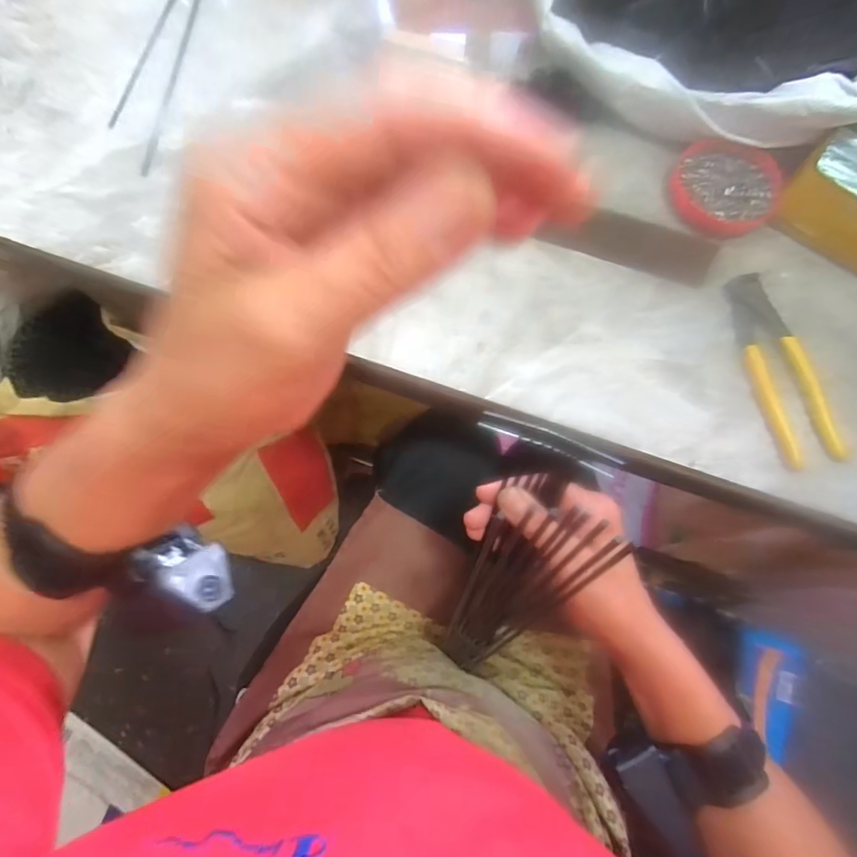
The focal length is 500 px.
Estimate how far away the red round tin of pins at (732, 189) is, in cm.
43.9
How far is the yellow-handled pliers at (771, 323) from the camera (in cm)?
40.1
